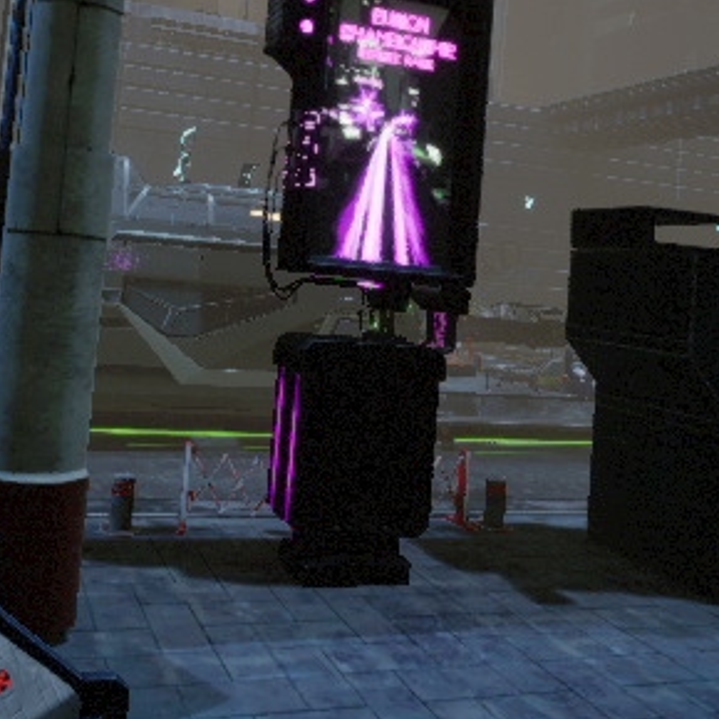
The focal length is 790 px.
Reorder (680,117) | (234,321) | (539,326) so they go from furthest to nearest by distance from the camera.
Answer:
(680,117)
(539,326)
(234,321)

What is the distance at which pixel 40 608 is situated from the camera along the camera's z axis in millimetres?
5780

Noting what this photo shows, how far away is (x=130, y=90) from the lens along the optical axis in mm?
31138

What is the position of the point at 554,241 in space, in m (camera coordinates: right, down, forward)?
(9.48, -6.24, 41.90)

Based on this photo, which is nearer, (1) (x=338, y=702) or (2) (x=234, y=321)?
(1) (x=338, y=702)

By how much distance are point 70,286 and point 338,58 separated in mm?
3623

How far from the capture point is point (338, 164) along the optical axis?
760cm

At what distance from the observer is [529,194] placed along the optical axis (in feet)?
135

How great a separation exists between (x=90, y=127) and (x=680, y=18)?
68766 millimetres

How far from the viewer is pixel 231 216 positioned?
18673mm

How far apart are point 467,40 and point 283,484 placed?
481cm

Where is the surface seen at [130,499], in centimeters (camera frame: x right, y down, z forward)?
(-244, 144, 845)

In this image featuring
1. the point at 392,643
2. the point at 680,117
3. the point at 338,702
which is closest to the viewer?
the point at 338,702

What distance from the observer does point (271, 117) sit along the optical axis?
112ft

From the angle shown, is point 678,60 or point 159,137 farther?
point 678,60

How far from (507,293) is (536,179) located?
5939 millimetres

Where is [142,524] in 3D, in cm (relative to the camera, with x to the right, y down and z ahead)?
(-240, 175, 881)

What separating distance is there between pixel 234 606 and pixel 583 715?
8.88ft

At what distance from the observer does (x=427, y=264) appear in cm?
819

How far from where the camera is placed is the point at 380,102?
772 cm

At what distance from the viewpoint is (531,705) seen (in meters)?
6.45

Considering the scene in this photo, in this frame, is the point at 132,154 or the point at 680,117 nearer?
the point at 132,154

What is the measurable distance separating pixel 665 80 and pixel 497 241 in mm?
10304
